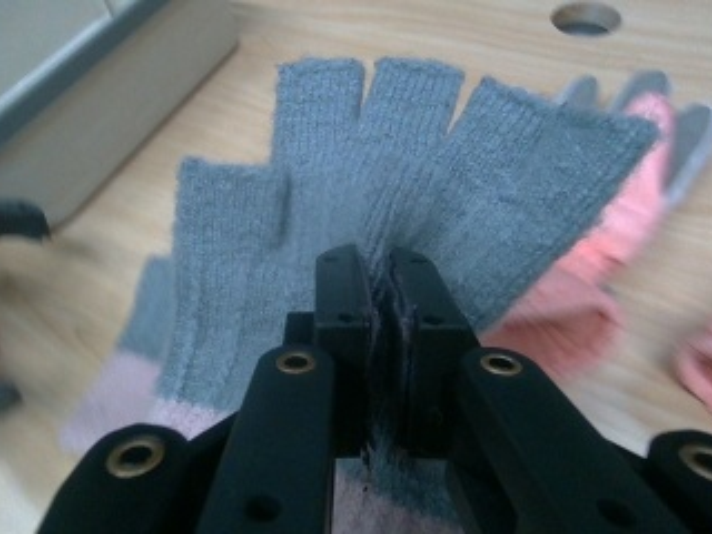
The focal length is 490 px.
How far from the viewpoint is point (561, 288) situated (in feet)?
0.67

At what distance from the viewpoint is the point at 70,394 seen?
249 mm

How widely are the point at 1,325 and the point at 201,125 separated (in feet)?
0.63

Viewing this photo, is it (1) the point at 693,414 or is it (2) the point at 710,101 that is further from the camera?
(2) the point at 710,101

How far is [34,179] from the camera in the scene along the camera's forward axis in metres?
0.28

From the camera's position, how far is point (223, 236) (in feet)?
0.52

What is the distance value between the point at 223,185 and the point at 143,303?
0.14m

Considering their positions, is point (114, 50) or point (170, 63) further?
point (170, 63)

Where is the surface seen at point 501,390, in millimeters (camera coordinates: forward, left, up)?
(66, -19, -17)

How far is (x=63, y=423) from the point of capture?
0.24 metres

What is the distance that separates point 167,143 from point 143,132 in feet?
0.06

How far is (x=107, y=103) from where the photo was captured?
30.9 cm

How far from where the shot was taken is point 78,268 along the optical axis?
0.970 feet

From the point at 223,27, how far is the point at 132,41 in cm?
9.9

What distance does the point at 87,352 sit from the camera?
262 mm

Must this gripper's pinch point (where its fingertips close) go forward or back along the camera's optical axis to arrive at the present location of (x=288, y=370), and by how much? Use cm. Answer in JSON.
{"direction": "back", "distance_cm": 4.4}

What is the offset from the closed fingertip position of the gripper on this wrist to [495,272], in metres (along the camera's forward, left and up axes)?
(0.012, -0.034, 0.005)

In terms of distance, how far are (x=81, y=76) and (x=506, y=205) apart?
275mm

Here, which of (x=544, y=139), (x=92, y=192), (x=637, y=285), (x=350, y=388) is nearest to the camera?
(x=350, y=388)

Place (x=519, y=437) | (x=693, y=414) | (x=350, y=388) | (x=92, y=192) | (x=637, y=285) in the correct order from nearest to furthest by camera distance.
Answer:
1. (x=519, y=437)
2. (x=350, y=388)
3. (x=693, y=414)
4. (x=637, y=285)
5. (x=92, y=192)

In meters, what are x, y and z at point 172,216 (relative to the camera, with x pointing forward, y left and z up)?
(0.313, 0.122, 0.033)

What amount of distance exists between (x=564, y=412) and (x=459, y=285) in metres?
0.07

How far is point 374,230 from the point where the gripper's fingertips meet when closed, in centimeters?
2.9

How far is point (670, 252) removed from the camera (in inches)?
10.49

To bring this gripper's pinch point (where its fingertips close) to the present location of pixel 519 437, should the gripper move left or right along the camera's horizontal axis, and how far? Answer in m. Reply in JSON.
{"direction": "right", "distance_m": 0.018}

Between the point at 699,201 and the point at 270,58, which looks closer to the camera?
the point at 699,201

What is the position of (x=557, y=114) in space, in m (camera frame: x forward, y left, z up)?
(0.118, -0.048, 0.036)
